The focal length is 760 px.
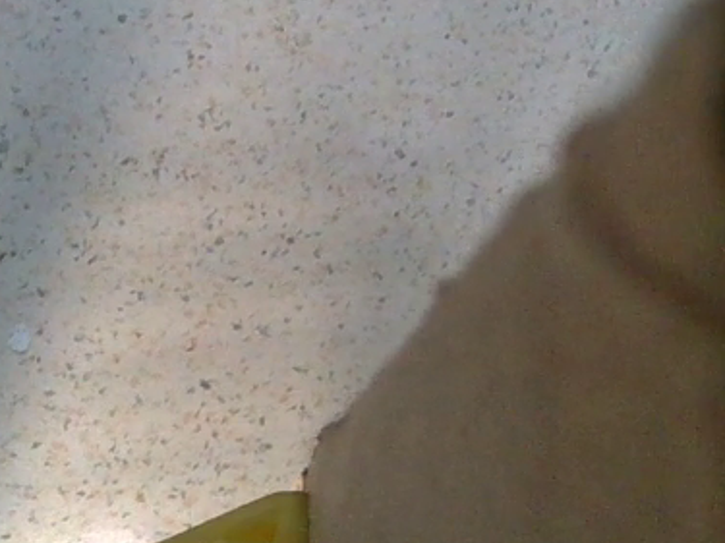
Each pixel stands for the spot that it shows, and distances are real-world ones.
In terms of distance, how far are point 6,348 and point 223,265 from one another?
0.282ft

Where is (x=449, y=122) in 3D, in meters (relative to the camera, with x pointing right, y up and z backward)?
(0.037, 0.064, -0.323)

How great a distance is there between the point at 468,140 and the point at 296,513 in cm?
26.4

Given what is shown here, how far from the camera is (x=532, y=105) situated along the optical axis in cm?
33.7

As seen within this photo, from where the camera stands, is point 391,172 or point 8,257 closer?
point 8,257

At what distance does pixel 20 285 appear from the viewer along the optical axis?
268 mm

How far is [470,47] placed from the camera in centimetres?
32.0

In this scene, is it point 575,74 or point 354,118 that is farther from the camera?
point 575,74

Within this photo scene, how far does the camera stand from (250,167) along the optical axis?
293 millimetres

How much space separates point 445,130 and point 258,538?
265 mm

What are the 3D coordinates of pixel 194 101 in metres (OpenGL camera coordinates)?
(-0.064, 0.064, -0.281)

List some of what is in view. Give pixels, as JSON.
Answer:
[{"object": "paper box", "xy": [567, 526]}]

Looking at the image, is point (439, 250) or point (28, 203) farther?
point (439, 250)

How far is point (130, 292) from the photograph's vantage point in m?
0.284

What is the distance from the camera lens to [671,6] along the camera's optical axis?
35.6 cm

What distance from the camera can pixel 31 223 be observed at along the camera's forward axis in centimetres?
26.6

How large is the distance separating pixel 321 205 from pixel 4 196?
121 mm

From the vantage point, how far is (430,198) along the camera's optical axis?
0.325 metres
